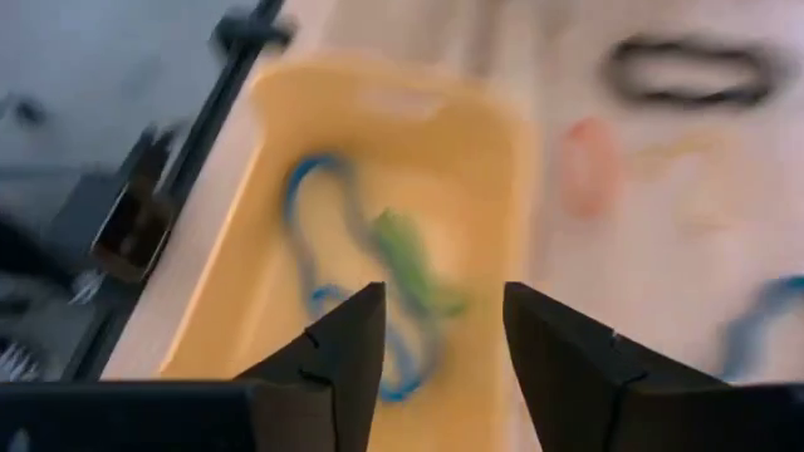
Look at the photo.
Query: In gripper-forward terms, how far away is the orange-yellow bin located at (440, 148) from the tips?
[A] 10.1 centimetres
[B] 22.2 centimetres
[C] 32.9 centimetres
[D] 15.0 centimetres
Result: D
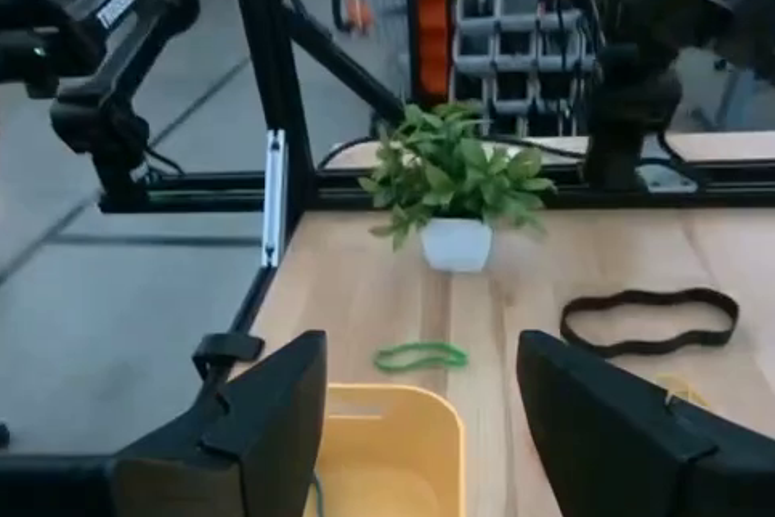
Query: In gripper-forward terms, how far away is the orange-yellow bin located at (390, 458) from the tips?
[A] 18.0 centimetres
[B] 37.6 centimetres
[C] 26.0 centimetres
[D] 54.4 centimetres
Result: A
